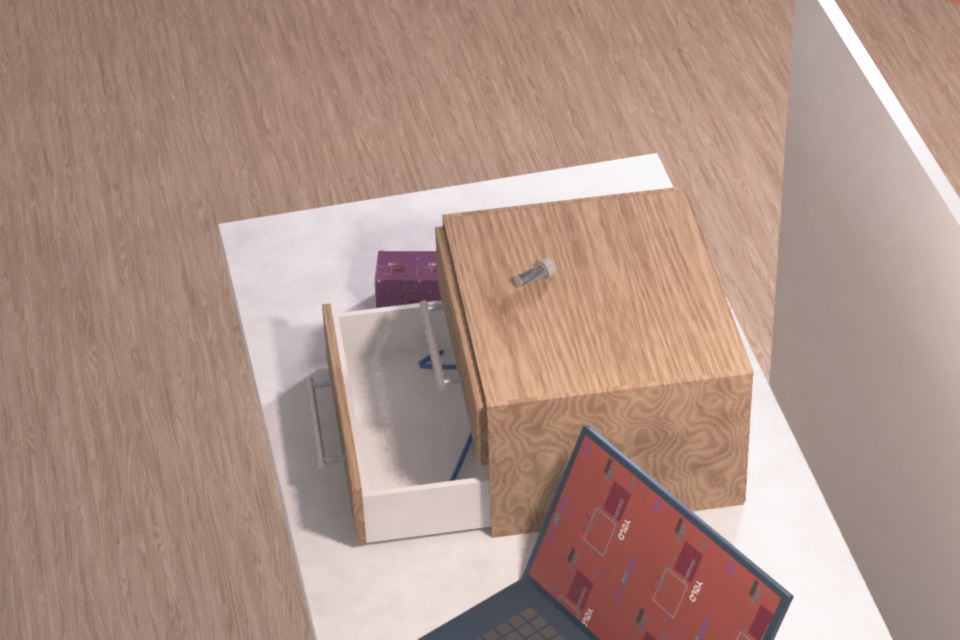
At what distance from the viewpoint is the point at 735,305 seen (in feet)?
14.693

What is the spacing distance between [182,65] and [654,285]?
237.2 cm

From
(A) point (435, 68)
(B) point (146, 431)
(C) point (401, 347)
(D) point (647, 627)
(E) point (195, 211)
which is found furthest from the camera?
(A) point (435, 68)

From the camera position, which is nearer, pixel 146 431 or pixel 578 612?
pixel 578 612

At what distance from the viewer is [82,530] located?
160.42 inches

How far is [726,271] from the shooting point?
179.36 inches

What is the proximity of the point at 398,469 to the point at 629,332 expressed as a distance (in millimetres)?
361

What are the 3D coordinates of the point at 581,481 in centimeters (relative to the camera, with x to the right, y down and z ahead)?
(12.0, 19.1, 282.4)

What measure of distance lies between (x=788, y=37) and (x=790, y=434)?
2212 mm

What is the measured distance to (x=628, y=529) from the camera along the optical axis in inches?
109.09

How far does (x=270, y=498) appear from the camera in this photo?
412.1 centimetres

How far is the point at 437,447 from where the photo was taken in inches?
121.37

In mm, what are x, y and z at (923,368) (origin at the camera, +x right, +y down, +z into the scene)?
(591, 65, 3182)

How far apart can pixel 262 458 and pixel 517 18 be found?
1.461 m

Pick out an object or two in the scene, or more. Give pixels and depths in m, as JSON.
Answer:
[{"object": "bolt", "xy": [536, 273], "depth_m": 2.989}]

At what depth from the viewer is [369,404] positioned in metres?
3.149

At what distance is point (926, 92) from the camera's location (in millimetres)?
4986

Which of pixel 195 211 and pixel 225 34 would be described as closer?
pixel 195 211
